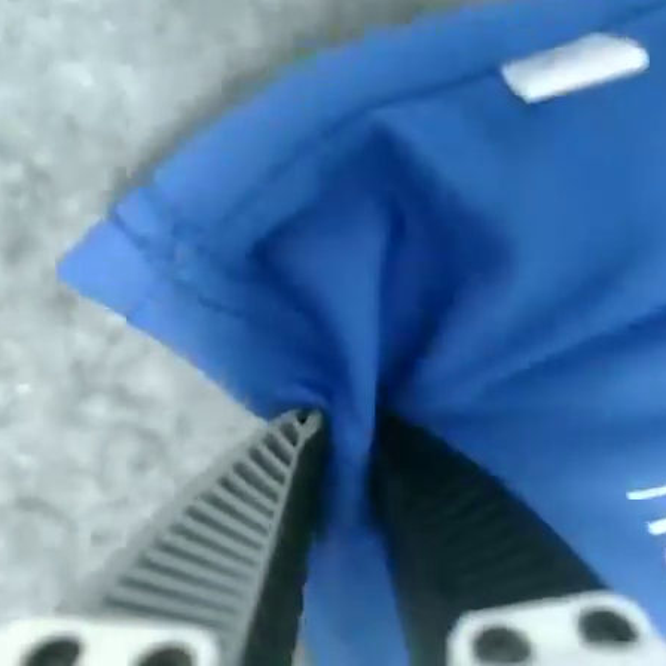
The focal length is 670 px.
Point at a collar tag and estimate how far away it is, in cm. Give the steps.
Pixel: (574, 66)
Opposite edges: (507, 85), (641, 46)
Span in the image = sqrt((641 - 507)^2 + (85 - 46)^2) = 140 px
Physical span ≈ 2.3 cm
Distance from the camera = focal length * physical span / span in the image = 670 * 2.3 / 140 = 11.0 cm
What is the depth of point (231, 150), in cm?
11.8
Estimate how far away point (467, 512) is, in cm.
9.9
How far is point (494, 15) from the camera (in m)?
0.117
